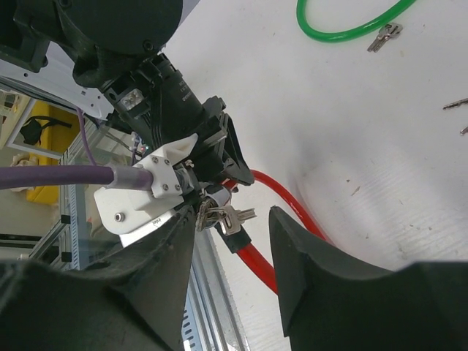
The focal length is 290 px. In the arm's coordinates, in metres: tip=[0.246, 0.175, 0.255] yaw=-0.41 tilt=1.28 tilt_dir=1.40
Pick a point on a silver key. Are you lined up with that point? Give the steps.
Silver key: pixel (390, 31)
Spot straight below the gripper: (364, 243)
Gap right in the picture ≈ 0.071 m
Gap up in the picture ≈ 0.263 m
Picture right, in the arm's axes = (cos(yaw), sin(yaw)) = (cos(-0.41), sin(-0.41)) = (0.917, -0.399)
Picture up, in the arm's axes = (-sin(yaw), cos(yaw)) = (0.399, 0.917)
Move = gap right × picture right + gap up × picture up = 0.071 × (0.917, -0.399) + 0.263 × (0.399, 0.917) = (0.170, 0.213) m
New position = tip + move = (0.246, 0.175) + (0.170, 0.213) = (0.416, 0.388) m
Length of the move = √(0.170² + 0.213²) = 0.273 m
Lined up (within 0.02 m)? 0.273 ≥ 0.02, so no
